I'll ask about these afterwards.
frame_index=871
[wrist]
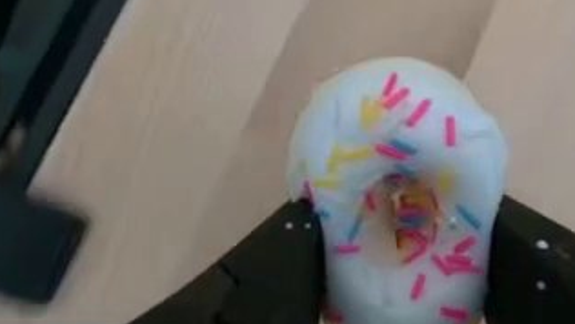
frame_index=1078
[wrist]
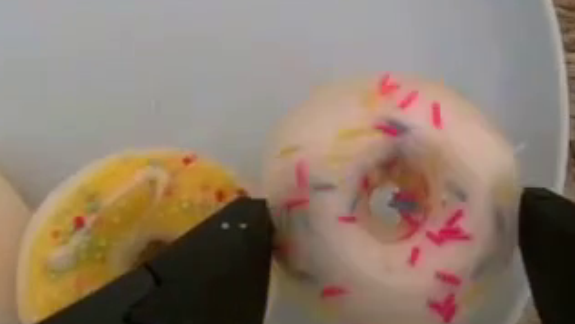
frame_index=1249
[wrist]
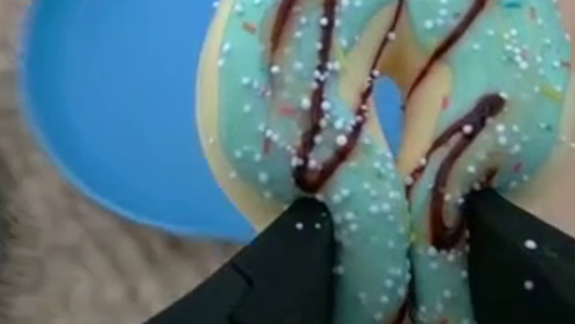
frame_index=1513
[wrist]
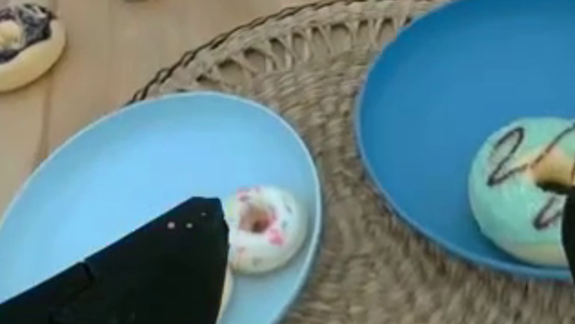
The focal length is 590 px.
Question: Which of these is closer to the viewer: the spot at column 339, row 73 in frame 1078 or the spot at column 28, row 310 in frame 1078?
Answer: The spot at column 28, row 310 in frame 1078

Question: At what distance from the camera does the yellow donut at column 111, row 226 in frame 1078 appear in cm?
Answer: 11.2 centimetres

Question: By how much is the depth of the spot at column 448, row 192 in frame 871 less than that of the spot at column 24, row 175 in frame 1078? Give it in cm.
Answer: 4.4 centimetres

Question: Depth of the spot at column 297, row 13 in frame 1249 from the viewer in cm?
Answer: 9.2 centimetres

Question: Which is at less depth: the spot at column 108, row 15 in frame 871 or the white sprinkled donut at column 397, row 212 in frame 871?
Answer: The white sprinkled donut at column 397, row 212 in frame 871

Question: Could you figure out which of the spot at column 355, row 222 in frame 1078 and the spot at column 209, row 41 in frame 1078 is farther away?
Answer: The spot at column 209, row 41 in frame 1078

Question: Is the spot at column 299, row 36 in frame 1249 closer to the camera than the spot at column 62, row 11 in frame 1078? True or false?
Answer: True

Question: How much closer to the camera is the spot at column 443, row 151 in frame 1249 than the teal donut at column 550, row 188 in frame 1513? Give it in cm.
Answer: 17.2 centimetres

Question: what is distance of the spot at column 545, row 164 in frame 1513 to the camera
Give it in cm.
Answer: 27.3 centimetres

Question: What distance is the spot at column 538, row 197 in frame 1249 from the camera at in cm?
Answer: 10.1 centimetres

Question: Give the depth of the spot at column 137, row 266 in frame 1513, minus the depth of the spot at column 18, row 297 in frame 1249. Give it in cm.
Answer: -15.0 centimetres

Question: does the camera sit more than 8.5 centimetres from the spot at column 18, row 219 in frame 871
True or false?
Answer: True

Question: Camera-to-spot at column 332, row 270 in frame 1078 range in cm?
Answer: 10.6 centimetres

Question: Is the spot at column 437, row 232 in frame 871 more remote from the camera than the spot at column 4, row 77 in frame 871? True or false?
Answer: False

